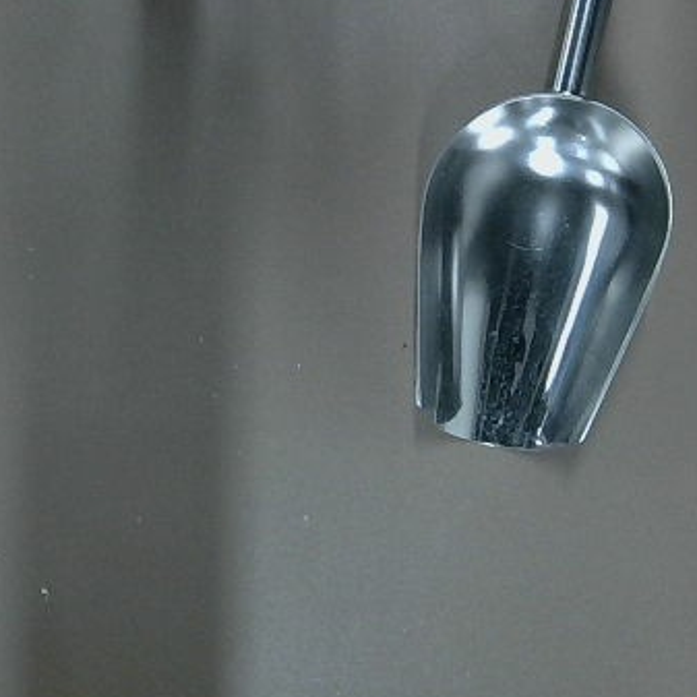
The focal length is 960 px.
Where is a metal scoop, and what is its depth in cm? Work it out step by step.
Pixel: (549, 195)
Opposite edges: (465, 127), (666, 177)
Size in the image = sqrt((666 - 465)^2 + (177 - 127)^2) = 207 px
Real size: about 8.0 cm
Distance from the camera = focal length * real size / size in the image = 960 * 8.0 / 207 = 37.1 cm
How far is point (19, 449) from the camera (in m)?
0.406
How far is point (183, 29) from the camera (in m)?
0.418
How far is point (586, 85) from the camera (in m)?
0.378
